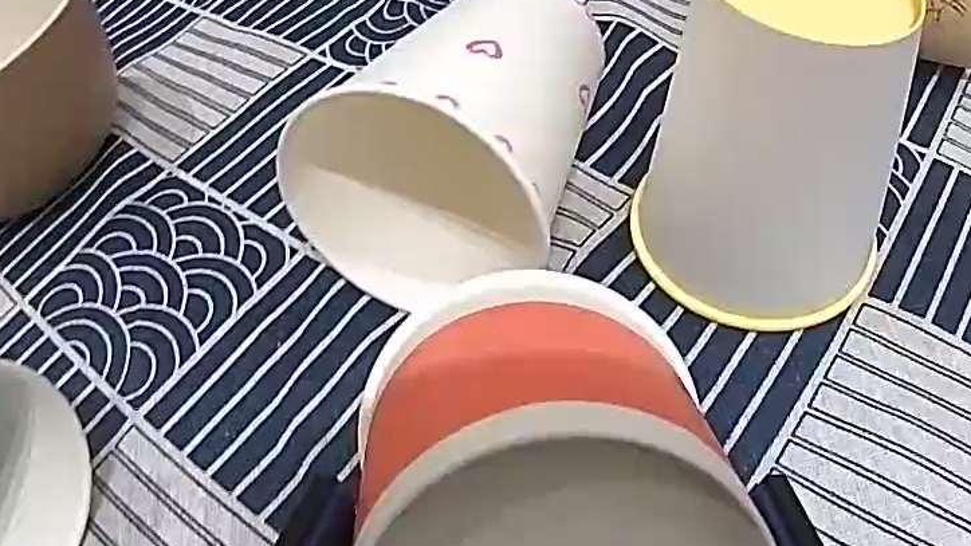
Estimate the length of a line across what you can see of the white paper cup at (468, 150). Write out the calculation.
Physical size ~ 10.0 cm
Endpoints: (322, 252), (602, 59)
Apparent size = sqrt((602 - 322)**2 + (252 - 59)**2) = 340 px
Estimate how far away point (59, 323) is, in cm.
23.9
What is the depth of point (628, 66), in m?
0.30
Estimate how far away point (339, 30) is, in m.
0.32
